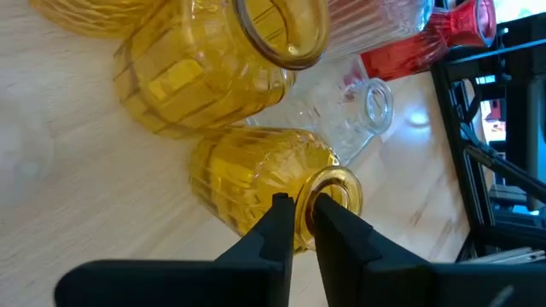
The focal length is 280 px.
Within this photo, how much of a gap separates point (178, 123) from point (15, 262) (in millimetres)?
93

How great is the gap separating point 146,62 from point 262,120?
9.2 cm

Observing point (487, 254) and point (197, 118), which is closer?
point (197, 118)

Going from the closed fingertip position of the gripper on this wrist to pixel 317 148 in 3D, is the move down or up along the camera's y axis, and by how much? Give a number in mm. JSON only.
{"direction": "up", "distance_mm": 22}

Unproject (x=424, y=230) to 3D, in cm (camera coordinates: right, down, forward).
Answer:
(25.4, 12.7, 46.7)

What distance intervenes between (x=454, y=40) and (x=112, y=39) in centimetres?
22.2

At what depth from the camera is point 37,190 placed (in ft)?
0.410

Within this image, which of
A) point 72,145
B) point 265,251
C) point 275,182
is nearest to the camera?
point 265,251

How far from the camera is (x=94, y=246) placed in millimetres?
139

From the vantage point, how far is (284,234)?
0.071 m

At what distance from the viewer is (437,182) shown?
0.495 meters

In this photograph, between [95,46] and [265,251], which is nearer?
[265,251]

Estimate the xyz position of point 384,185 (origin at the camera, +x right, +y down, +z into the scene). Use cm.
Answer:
(15.3, 4.1, 38.8)

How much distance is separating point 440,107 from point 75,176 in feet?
1.802

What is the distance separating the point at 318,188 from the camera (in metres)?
0.107

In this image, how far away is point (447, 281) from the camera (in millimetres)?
35

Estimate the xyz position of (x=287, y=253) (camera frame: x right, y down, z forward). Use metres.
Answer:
(0.003, 0.022, 0.062)

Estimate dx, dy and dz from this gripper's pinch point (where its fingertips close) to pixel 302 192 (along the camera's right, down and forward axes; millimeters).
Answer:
(0, -5, -4)

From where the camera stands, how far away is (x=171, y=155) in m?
0.162

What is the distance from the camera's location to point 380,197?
0.382 metres

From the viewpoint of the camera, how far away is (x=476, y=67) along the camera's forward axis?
431mm

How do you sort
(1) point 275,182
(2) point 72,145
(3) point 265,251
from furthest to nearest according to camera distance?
(2) point 72,145
(1) point 275,182
(3) point 265,251

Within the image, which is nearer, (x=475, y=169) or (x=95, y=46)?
(x=95, y=46)

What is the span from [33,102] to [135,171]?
53 millimetres

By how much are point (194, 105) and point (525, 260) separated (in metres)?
0.688

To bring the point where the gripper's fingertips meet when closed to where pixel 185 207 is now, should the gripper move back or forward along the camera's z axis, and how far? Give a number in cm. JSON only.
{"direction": "forward", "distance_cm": 5.8}

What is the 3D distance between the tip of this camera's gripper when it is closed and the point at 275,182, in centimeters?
1.3
